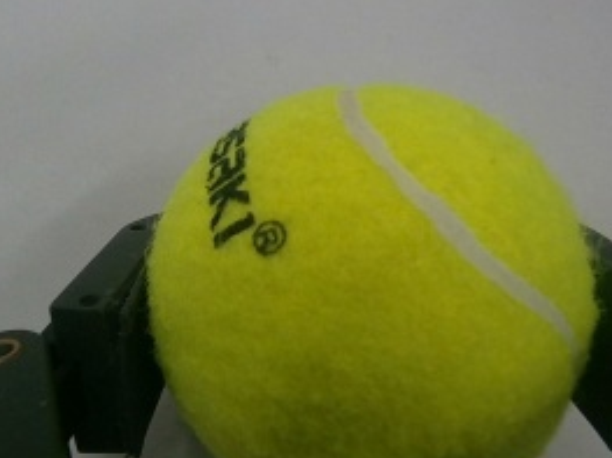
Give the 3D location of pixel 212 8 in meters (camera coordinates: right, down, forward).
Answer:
(-0.026, -0.062, 0.143)

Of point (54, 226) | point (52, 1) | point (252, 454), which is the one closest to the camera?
point (252, 454)

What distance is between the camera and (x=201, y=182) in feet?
0.188

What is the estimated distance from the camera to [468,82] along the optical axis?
147 mm

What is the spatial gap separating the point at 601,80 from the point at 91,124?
14.8 cm

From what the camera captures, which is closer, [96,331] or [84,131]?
[96,331]

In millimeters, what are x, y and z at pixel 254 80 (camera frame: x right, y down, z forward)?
(-14, -40, 136)

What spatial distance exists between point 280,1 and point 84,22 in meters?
0.054

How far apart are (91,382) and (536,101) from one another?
0.138 metres

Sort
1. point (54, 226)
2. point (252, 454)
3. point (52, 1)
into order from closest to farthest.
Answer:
point (252, 454), point (54, 226), point (52, 1)

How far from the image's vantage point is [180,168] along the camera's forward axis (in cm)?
12.3

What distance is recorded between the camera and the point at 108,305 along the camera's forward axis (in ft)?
0.218

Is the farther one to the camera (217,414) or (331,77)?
(331,77)

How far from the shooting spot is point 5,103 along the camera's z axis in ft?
0.402

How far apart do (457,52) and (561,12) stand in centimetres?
4.3

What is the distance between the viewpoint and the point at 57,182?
0.117 m

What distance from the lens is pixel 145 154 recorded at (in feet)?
0.404

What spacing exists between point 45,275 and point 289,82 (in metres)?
0.078

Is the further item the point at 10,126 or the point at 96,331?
the point at 10,126

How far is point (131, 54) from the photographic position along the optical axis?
0.133 m

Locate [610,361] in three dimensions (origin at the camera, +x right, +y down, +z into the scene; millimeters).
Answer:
(46, 20, 77)

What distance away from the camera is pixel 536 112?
0.147 meters

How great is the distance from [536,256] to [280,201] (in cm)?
2.6
